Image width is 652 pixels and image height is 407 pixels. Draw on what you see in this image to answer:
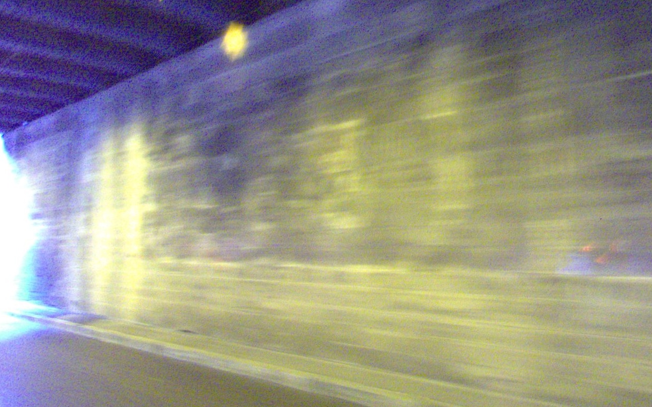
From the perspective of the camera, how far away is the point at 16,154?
14.6 m

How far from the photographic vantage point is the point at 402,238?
5485 mm

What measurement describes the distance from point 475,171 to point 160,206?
19.0 feet

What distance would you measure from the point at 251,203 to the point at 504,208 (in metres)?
3.62

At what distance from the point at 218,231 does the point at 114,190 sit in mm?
3552

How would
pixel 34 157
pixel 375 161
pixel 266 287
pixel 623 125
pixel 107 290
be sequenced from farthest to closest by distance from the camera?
1. pixel 34 157
2. pixel 107 290
3. pixel 266 287
4. pixel 375 161
5. pixel 623 125

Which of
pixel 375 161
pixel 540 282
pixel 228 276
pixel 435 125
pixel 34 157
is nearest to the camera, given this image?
pixel 540 282

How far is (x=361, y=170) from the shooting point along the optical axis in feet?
19.6

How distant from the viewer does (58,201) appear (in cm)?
1226

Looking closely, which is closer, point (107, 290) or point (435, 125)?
point (435, 125)

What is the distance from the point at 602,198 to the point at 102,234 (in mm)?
9135

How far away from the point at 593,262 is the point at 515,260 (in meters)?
0.65

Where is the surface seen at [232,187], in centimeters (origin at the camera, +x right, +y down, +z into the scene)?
(-131, -20, 766)

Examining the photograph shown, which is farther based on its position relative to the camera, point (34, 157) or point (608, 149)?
point (34, 157)

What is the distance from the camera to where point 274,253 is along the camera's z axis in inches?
272

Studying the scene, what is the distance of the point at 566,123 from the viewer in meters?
4.43

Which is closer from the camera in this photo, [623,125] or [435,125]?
[623,125]

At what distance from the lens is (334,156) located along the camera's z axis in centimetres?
626

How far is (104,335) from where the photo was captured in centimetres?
896

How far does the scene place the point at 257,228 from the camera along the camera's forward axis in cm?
718

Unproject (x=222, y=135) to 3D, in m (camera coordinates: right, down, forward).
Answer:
(-1.50, -0.95, 8.00)

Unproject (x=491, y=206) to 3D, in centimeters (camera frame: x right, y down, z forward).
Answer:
(150, 3, 479)

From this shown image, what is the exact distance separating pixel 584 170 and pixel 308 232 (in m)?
3.19
